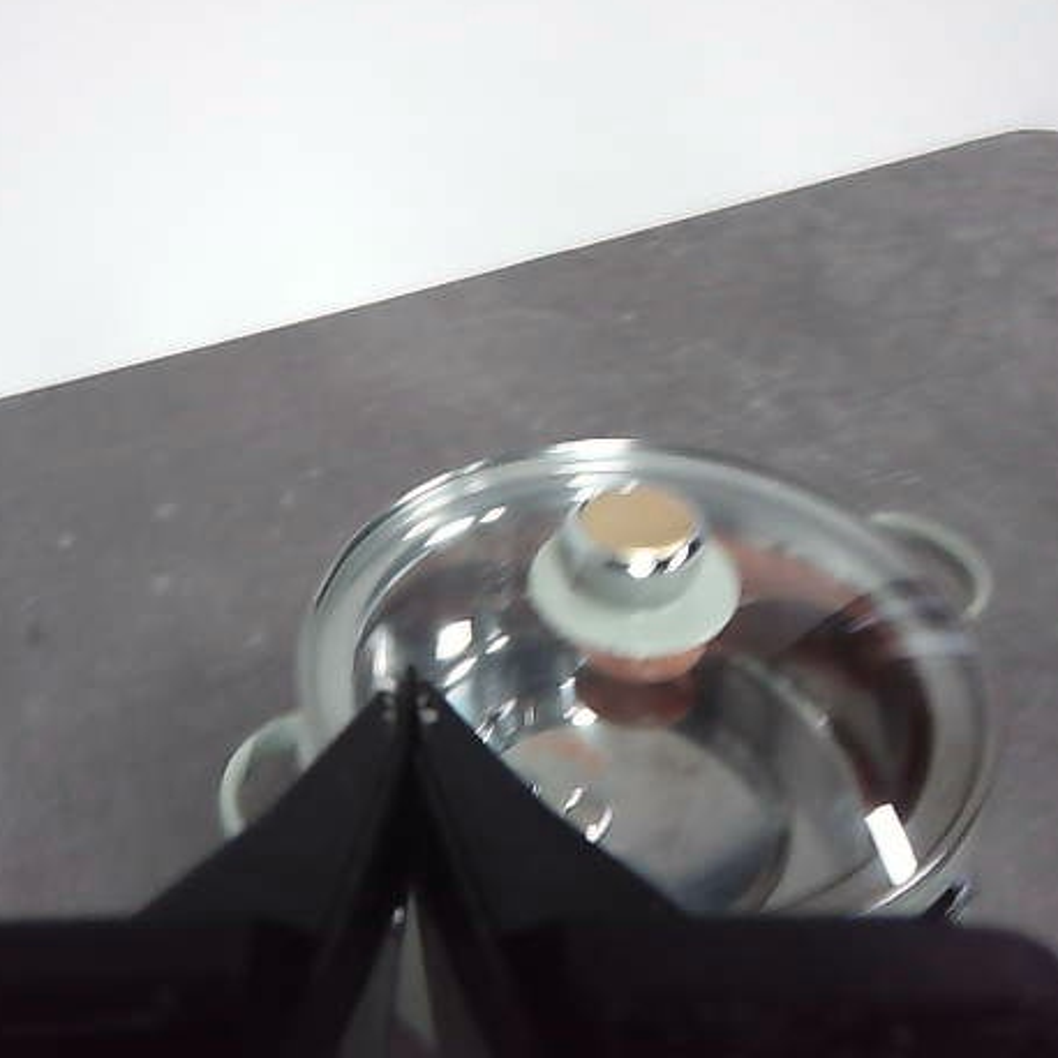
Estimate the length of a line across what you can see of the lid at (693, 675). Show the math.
Physical size ~ 23.4 cm
Edges: (361, 533), (977, 796)
Size in the image = sqrt((977 - 361)**2 + (796 - 533)**2) = 670 px
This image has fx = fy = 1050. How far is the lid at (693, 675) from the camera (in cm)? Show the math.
Depth = focal length * physical size / size in the image = 1050 * 23.4 / 670 = 36.7 cm
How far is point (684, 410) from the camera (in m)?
0.710
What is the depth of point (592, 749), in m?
0.380
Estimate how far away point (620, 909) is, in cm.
7.9
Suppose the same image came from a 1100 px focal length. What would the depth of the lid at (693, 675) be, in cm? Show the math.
Depth = focal length * physical size / size in the image = 1100 * 23.4 / 670 = 38.4 cm
